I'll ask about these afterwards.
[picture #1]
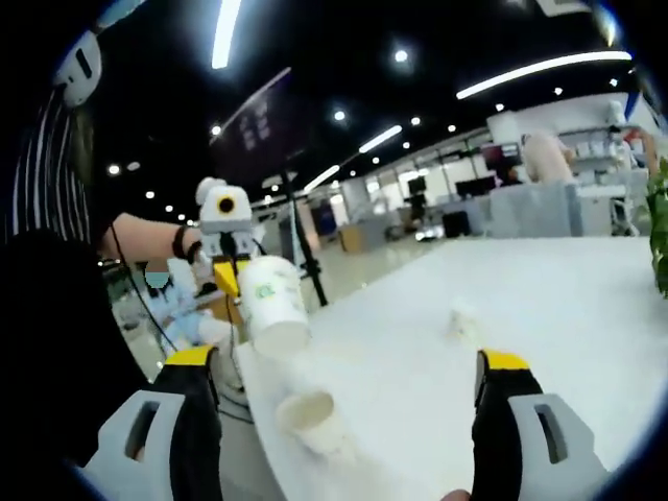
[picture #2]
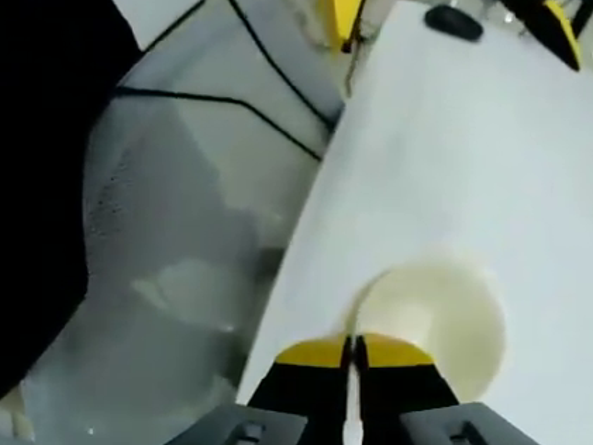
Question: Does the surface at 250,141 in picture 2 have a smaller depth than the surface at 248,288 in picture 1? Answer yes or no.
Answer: no

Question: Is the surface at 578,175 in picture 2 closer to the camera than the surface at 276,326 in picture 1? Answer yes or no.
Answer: no

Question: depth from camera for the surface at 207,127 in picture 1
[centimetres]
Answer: 228.7 centimetres

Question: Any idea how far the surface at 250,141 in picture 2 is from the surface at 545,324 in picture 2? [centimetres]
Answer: 32.2 centimetres

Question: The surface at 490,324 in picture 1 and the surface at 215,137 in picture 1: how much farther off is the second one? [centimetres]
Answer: 42.0 centimetres

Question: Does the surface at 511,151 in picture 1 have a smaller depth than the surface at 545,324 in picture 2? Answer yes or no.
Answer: no

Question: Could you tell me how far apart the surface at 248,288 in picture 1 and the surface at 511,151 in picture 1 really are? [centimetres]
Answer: 327.7 centimetres

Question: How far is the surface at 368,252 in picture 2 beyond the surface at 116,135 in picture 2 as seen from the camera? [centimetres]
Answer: 7.7 centimetres

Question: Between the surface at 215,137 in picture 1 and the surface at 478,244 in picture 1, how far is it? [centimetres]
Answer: 139.0 centimetres

